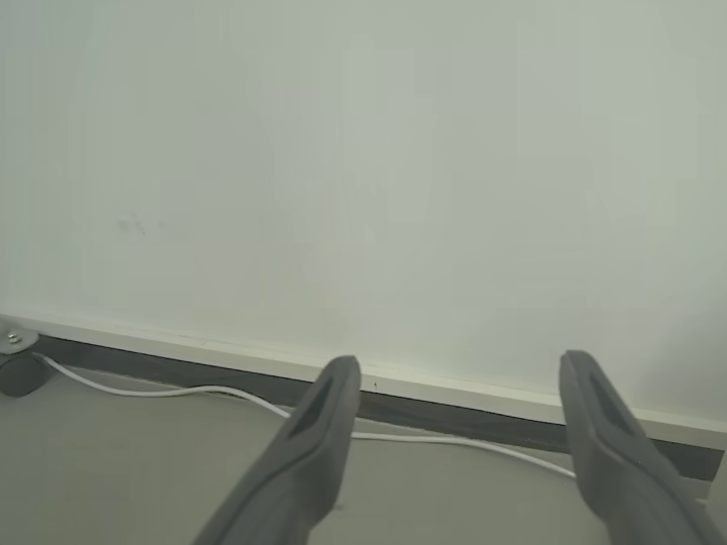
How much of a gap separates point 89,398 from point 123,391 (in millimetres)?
43

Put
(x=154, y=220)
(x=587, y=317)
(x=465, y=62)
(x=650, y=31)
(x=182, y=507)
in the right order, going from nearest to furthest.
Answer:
1. (x=650, y=31)
2. (x=465, y=62)
3. (x=587, y=317)
4. (x=182, y=507)
5. (x=154, y=220)

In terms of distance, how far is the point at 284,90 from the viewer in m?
0.425

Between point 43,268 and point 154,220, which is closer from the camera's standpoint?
point 154,220

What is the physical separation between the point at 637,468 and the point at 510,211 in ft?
1.143

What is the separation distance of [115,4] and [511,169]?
13.37 inches

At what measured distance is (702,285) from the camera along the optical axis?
362 millimetres

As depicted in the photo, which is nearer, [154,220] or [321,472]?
[321,472]

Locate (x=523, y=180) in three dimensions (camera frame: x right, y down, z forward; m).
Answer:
(0.123, -0.073, 0.382)

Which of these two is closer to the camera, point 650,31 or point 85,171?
point 650,31

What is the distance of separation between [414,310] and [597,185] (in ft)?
0.671

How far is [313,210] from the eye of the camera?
0.471m

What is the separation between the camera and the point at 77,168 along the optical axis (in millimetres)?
554

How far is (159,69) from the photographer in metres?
0.460

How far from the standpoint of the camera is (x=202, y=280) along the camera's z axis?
22.45 inches

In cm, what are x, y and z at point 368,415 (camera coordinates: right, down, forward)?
(0.3, 16.0, 55.7)

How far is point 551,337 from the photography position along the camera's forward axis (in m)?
0.440

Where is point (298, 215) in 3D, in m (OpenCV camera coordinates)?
(-0.059, -0.052, 0.480)

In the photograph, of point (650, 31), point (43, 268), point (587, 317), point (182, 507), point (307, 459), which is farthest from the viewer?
point (43, 268)

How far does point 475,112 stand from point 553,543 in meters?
0.373

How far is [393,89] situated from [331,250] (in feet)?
0.526

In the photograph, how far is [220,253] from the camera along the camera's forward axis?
0.540 meters

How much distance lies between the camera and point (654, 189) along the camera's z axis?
34.5 cm
